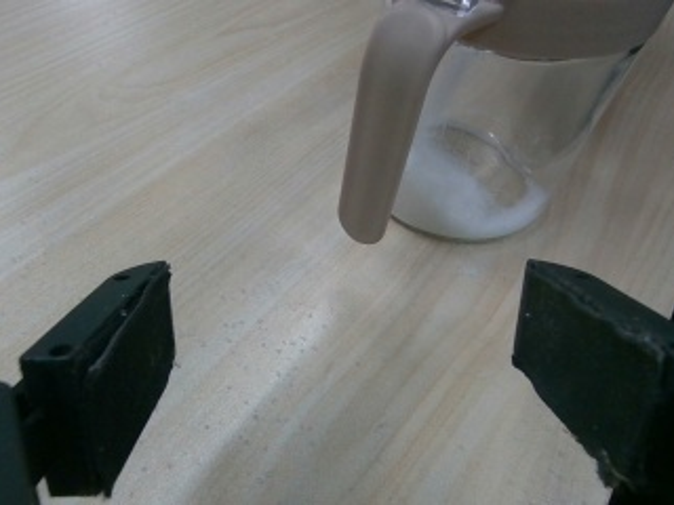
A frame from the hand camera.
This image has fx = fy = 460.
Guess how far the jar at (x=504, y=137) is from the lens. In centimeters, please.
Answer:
15.2 centimeters
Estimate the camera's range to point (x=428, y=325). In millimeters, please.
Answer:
159 millimeters
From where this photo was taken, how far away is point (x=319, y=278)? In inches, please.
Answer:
6.6 inches
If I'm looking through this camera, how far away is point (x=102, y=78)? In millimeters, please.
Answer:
233 millimeters
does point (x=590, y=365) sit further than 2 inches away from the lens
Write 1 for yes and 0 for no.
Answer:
1
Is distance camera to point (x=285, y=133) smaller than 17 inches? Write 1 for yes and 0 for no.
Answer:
1
